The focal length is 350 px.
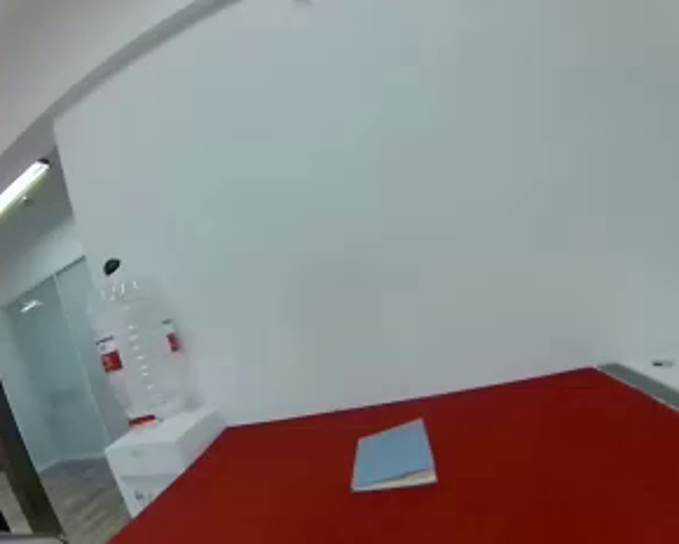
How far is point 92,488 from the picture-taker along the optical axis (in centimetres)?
269.7

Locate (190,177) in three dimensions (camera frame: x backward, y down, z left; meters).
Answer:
(-1.125, -0.329, 0.458)

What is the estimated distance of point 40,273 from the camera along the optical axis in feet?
11.171

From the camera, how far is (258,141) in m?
1.099

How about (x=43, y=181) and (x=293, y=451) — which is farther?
(x=43, y=181)

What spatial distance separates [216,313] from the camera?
1091mm

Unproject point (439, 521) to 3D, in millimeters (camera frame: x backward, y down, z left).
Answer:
(-434, 340, -165)

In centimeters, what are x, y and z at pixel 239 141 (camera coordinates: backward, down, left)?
(-110.6, -41.1, 28.5)

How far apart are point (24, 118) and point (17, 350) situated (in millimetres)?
4066

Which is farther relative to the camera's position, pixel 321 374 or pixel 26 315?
pixel 26 315

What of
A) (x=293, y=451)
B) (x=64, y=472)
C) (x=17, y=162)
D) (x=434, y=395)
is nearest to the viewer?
(x=293, y=451)

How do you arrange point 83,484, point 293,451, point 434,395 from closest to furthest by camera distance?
point 293,451
point 434,395
point 83,484

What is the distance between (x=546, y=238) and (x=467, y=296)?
272 mm

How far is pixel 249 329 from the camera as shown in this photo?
107.4 centimetres

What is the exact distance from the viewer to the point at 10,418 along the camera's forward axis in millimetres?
1396

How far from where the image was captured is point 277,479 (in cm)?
64.4

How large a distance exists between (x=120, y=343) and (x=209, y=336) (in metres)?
0.298

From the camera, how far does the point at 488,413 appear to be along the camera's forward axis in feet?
2.592

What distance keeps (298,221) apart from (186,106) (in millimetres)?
560

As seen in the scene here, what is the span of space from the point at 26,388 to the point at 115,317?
14.696 feet

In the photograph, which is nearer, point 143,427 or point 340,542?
point 340,542

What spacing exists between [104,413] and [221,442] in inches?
137.39

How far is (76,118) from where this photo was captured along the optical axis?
121.1cm
